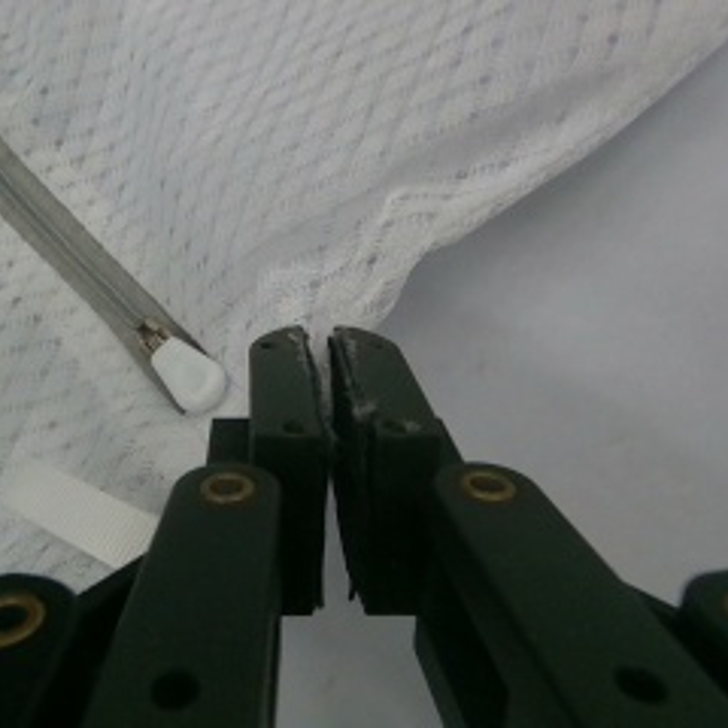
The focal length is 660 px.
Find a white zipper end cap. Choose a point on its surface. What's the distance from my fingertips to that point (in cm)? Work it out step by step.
Where the fingertips would meet: pixel (332, 414), depth ≈ 11.2 cm
White zipper end cap: pixel (189, 374), depth ≈ 12.9 cm
Ahead = object depth - fingertip depth = 12.9 - 11.2 = 1.7 cm
Right of the fingertips ≈ -2.7 cm
Down from the fingertips ≈ -0.7 cm
Total distance = √(ahead² + right² + down²) = √(1.7² + (-2.7)² + (-0.7)²) = 3.3 cm
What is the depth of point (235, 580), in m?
0.059
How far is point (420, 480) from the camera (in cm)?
7.7
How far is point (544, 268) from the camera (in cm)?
13.0
